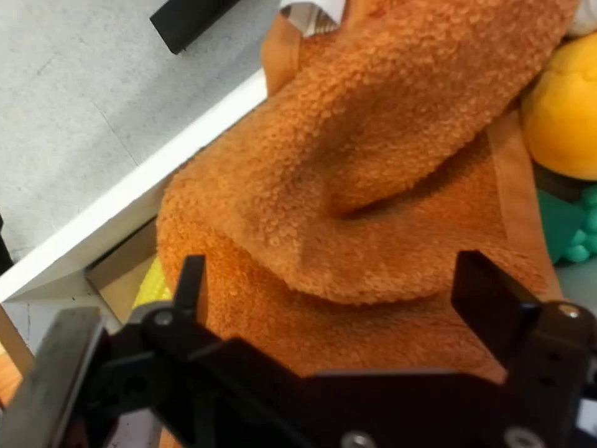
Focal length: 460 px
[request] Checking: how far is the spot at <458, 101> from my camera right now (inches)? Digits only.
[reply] 6.5
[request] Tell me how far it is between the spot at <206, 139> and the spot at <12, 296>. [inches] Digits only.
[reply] 5.7
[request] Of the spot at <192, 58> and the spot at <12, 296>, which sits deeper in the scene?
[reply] spot at <192, 58>
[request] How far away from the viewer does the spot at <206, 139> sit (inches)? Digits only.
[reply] 8.0
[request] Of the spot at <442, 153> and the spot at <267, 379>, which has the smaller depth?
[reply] spot at <267, 379>
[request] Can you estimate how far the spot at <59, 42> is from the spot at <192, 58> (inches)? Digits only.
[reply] 10.8
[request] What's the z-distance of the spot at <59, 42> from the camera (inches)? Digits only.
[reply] 32.5
